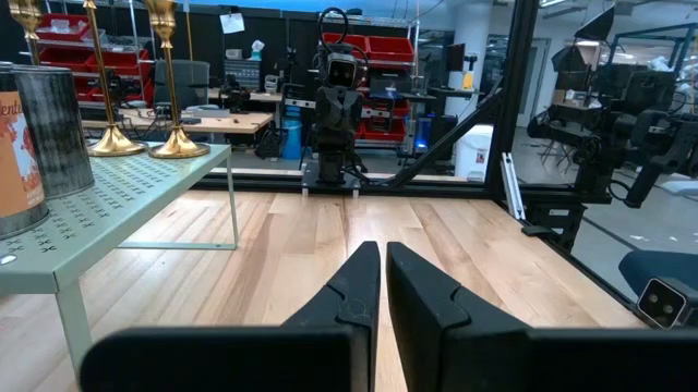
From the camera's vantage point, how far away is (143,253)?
1.595 feet

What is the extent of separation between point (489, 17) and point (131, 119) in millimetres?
3359

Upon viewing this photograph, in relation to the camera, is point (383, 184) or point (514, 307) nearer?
point (514, 307)

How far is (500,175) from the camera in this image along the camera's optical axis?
77.5 centimetres

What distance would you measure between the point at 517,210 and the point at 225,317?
0.575 m

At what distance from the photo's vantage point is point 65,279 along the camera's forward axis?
0.170 meters

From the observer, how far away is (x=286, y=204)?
688 mm

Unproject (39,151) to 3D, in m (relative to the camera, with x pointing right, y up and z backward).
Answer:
(-0.217, 0.033, -0.243)

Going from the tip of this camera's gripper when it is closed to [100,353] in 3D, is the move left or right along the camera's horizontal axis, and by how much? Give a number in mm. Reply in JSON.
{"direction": "left", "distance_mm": 35}

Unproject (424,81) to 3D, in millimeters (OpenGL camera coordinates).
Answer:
(725, 1184, -3507)

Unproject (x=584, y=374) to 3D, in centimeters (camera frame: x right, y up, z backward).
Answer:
(2.4, -1.8, -3.6)

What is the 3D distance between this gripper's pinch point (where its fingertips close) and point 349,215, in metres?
0.549

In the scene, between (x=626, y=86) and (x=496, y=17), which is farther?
(x=496, y=17)

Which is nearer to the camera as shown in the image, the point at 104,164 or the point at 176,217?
the point at 104,164

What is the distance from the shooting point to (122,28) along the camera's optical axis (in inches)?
124.22

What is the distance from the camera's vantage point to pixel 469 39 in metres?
3.625

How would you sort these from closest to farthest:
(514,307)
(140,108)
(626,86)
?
1. (514,307)
2. (626,86)
3. (140,108)

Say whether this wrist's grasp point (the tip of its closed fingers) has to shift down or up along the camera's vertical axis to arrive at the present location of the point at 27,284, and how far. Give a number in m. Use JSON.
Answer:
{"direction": "down", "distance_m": 0.021}

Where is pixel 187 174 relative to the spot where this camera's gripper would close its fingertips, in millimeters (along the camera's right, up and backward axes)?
(-160, 42, -211)

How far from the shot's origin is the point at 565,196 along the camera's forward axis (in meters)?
0.780

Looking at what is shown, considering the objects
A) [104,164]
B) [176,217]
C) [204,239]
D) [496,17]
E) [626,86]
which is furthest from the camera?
[496,17]

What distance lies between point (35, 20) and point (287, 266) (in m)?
0.370

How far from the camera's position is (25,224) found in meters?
0.202

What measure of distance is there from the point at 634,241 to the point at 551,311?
2692mm

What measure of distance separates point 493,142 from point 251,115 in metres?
2.046

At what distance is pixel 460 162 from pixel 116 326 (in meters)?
3.232

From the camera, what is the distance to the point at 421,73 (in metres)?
3.675
